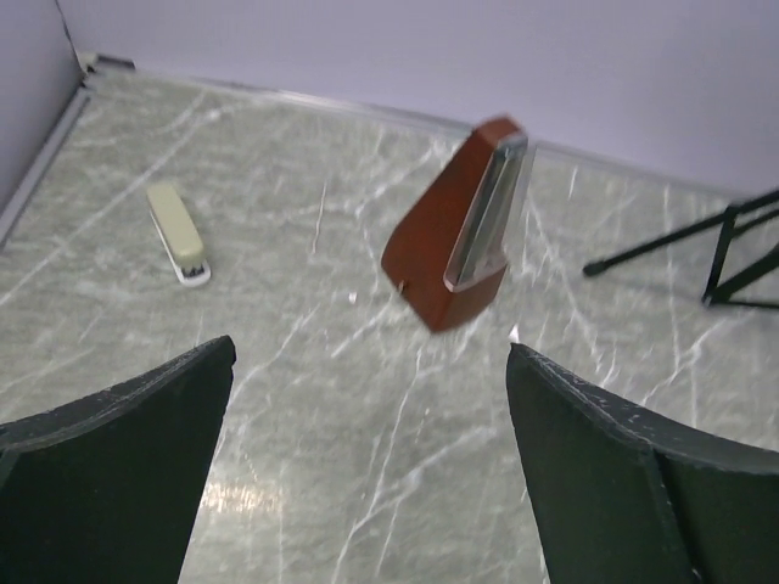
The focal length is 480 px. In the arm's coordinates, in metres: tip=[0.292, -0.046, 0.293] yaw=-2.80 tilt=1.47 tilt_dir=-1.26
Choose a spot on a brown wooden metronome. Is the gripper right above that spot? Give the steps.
Brown wooden metronome: pixel (444, 260)
Going straight down, the gripper lands at: (295, 506)
Gap right in the image ≈ 0.103 m
Gap up in the image ≈ 0.195 m
Image right, in the arm's axes = (cos(yaw), sin(yaw)) = (cos(-2.80), sin(-2.80)) = (-0.942, -0.335)
Image up, in the arm's axes = (-sin(yaw), cos(yaw)) = (0.335, -0.942)
Move = gap right × image right + gap up × image up = 0.103 × (-0.942, -0.335) + 0.195 × (0.335, -0.942) = (-0.032, -0.218) m
Goal = tip + move = (0.292, -0.046) + (-0.032, -0.218) = (0.260, -0.264) m
Distance to move = √((-0.032)² + (-0.218)²) = 0.220 m
Lined up (within 0.02 m)? 0.220 ≥ 0.02, so no
